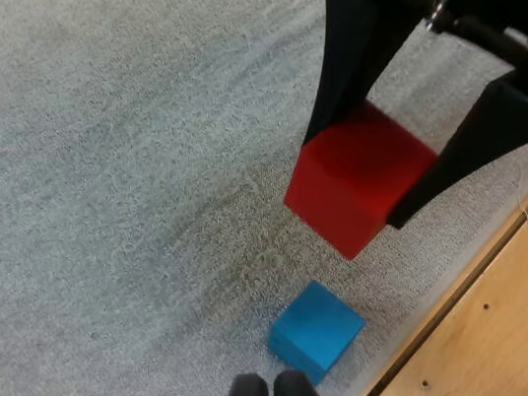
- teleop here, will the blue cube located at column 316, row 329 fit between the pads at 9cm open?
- yes
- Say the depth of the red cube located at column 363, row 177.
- roughly 22.4cm
